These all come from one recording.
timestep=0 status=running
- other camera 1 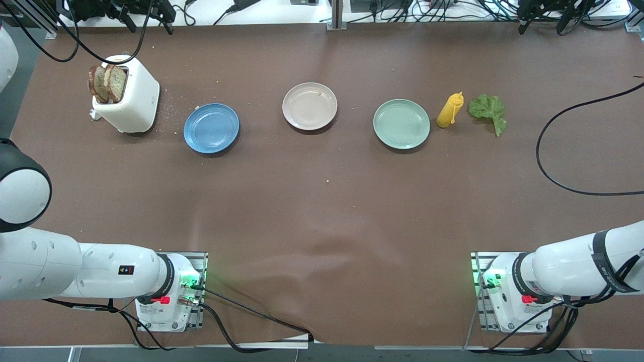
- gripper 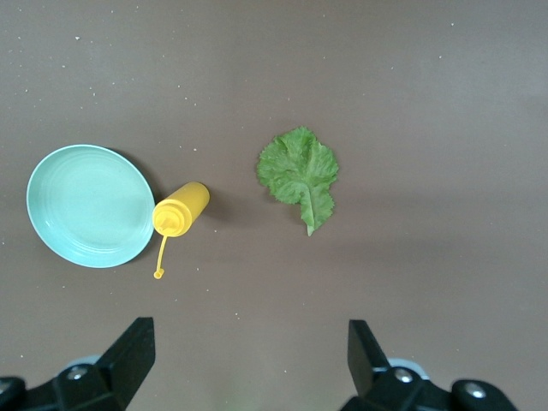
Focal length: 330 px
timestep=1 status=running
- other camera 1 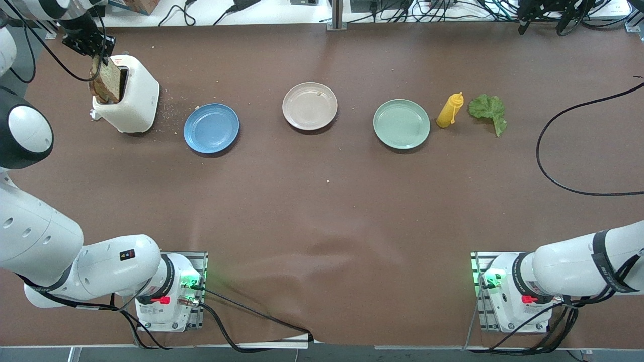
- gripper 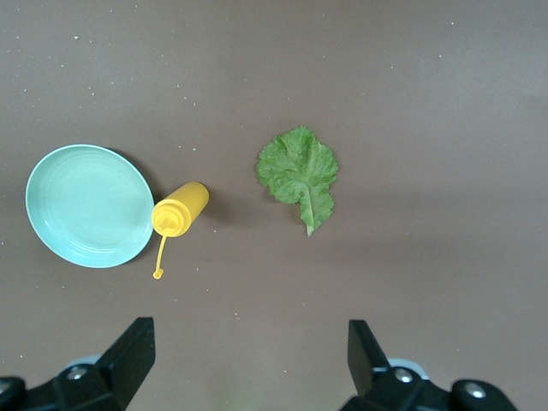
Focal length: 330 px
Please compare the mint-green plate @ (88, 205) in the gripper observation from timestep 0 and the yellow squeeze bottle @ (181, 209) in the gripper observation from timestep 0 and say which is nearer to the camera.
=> the yellow squeeze bottle
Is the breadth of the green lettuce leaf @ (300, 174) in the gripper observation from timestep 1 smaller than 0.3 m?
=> yes
